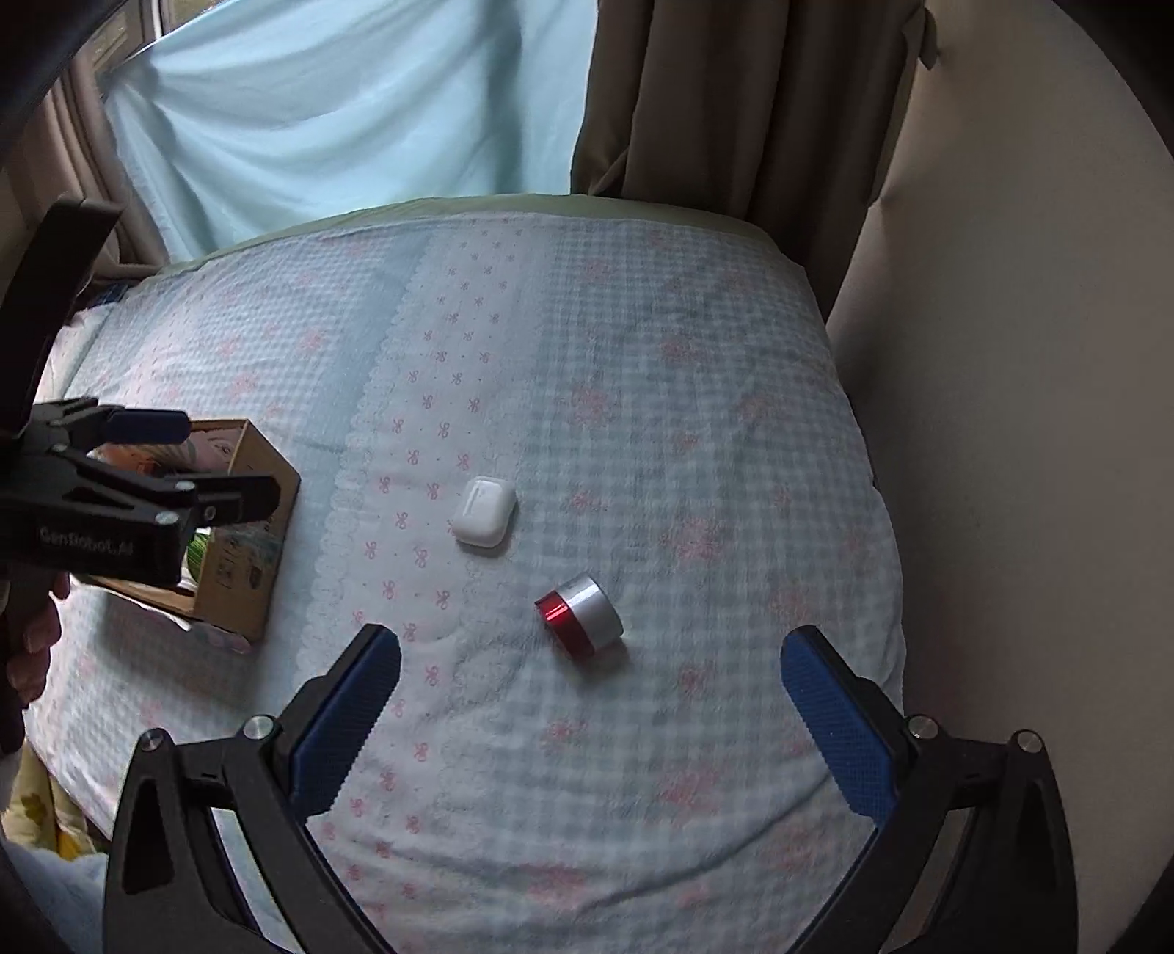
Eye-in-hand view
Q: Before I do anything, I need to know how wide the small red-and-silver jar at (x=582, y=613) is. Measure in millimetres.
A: approximately 43 millimetres
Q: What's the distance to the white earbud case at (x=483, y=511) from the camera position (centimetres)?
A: approximately 35.0 centimetres
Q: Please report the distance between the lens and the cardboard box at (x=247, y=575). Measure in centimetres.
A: approximately 29.3 centimetres
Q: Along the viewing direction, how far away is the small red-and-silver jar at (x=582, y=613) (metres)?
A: approximately 0.286 metres
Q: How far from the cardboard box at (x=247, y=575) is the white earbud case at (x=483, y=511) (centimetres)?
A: approximately 21.6 centimetres
